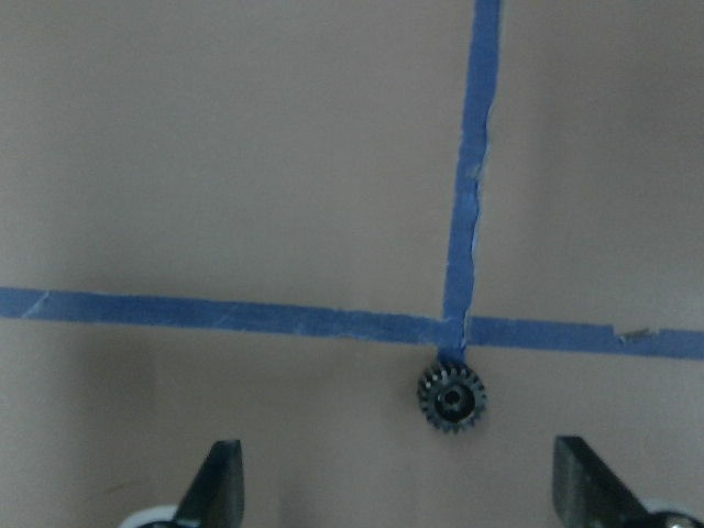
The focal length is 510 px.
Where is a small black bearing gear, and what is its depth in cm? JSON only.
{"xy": [451, 391], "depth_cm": 17.3}
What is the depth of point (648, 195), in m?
0.171
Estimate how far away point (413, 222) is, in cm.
17.0
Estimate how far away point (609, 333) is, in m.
0.176
